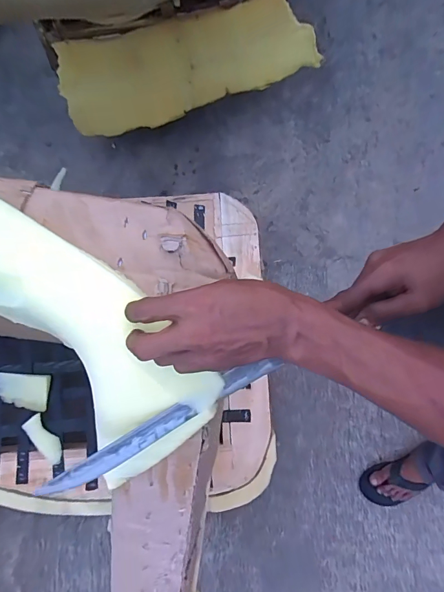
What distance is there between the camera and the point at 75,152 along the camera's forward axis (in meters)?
1.404

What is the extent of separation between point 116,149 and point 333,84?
789 mm

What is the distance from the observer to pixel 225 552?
3.219 feet

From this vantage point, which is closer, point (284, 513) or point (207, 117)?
point (284, 513)

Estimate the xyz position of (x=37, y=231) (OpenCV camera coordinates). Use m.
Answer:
(-0.180, -0.062, 0.381)

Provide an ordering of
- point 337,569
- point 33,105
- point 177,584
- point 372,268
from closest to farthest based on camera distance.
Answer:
point 372,268
point 177,584
point 337,569
point 33,105

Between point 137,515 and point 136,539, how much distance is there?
0.147 feet

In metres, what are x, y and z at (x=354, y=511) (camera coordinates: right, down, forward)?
(0.360, 0.584, 0.994)

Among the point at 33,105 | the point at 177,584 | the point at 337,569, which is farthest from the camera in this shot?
the point at 33,105

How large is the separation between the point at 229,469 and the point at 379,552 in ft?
1.592

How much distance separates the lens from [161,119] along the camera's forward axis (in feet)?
3.767

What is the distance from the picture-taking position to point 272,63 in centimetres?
110.7

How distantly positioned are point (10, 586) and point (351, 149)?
1627 millimetres

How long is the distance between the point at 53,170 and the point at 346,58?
113.2 cm

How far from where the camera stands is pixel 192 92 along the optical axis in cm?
110.8

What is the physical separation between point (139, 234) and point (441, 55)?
1511 millimetres

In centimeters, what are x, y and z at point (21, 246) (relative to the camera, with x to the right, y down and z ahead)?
(-19.4, -4.7, 37.6)

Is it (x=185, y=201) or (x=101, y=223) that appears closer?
(x=101, y=223)

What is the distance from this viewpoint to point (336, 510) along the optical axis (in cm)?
99.6

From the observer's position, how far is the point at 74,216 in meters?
0.405

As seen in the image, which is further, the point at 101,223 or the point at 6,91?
the point at 6,91

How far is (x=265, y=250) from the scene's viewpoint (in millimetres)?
1205

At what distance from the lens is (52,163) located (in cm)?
139.6
